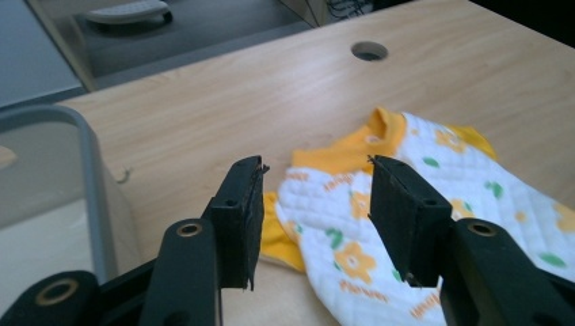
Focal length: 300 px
Give the depth of the surface at (201, 208) relative to the camera. Give it in cm.
Answer:
~24.1 cm.
Need depth of the surface at (95, 60) from the camera. Give it in cm.
Answer:
~133.2 cm.
Estimate the real-world distance between the surface at (430, 113) and the surface at (442, 247). Give it in cm.
Answer:
~27.9 cm.
Report the depth value at the surface at (442, 247). Give it in cm.
Answer:
~7.0 cm.
Is the camera more than 40 cm away from the surface at (228, 300)? Reply YES or NO.
Answer:
NO.
How far apart are the surface at (95, 60) and the surface at (228, 300) in real space, point to point (cm)?
Answer:
~151.7 cm.
